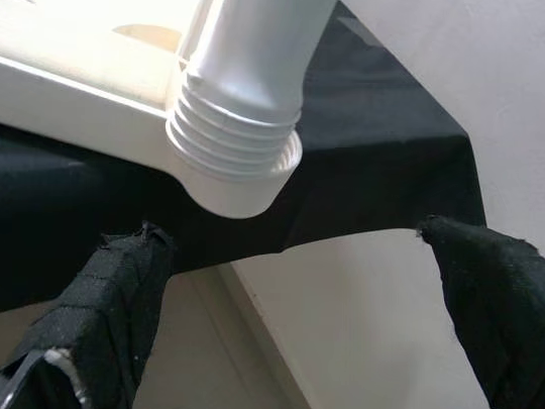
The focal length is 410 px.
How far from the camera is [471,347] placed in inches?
3.31

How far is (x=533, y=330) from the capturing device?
6.6 cm

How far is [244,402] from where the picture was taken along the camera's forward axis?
84.6 cm

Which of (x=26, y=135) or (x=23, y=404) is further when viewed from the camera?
(x=26, y=135)

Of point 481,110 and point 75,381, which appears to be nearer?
point 75,381

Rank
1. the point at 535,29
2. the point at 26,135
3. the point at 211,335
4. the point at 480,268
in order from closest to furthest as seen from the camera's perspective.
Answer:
the point at 480,268
the point at 26,135
the point at 535,29
the point at 211,335

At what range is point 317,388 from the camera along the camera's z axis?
0.90m

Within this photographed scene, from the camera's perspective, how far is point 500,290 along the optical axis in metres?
0.07

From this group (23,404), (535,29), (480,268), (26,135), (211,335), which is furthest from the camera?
(211,335)

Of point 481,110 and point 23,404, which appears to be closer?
point 23,404

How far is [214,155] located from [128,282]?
4.90 inches

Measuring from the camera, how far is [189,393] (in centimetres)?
82.8

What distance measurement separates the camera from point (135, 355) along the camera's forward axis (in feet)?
0.26

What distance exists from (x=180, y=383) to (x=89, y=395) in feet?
2.79

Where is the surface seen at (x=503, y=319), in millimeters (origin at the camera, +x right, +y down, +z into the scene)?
(41, 21, 73)

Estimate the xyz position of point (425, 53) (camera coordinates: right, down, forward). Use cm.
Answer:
(19.6, -19.4, 51.8)

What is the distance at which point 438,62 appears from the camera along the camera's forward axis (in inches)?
19.94

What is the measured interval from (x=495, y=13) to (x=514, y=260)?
0.47 metres

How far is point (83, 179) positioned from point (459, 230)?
0.628ft

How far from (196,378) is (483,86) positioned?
29.00 inches

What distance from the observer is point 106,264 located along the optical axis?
0.251 ft

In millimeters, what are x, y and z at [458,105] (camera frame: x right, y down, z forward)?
(228, -121, 496)

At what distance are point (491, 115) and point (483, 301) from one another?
45.8 cm
